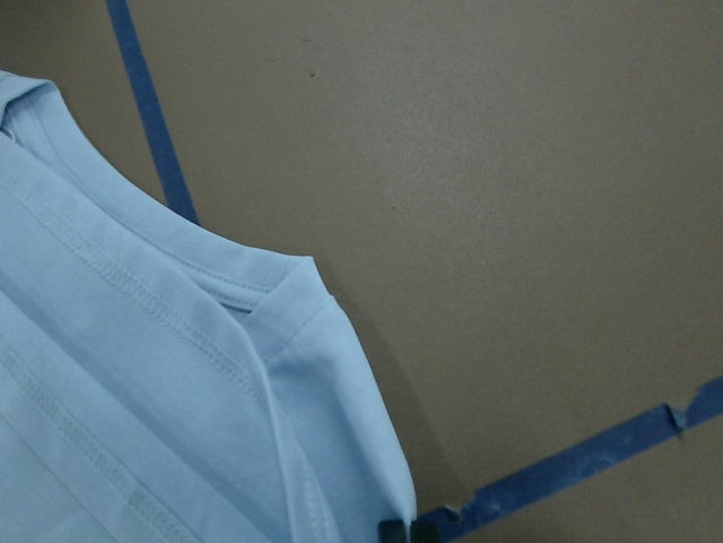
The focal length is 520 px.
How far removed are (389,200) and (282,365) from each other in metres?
0.08

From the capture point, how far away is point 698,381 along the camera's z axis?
16.8 cm

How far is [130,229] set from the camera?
0.21m

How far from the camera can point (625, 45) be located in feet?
0.73

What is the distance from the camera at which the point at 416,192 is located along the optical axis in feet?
0.68

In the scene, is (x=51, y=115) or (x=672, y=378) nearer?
(x=672, y=378)

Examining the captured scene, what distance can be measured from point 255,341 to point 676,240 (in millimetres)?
156

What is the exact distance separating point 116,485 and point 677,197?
223 millimetres

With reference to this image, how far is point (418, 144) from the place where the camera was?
21.6cm

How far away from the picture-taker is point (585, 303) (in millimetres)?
183

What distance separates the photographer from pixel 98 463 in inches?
6.95

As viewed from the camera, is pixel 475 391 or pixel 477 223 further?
pixel 477 223

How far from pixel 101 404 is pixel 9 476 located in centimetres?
4.0

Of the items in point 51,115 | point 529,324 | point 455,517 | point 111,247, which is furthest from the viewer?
point 51,115

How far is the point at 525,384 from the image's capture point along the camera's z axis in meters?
0.17

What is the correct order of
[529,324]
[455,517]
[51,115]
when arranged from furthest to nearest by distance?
[51,115] → [529,324] → [455,517]

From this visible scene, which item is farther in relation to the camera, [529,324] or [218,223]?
[218,223]

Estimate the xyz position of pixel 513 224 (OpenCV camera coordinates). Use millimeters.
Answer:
(57, -17, 198)

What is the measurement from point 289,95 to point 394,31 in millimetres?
58

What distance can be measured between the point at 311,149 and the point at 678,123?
14.8 centimetres

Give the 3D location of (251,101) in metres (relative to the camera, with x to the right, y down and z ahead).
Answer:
(-0.050, -0.076, 0.235)

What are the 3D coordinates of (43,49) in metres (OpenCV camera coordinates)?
(-0.161, -0.111, 0.263)

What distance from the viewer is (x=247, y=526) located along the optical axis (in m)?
0.17
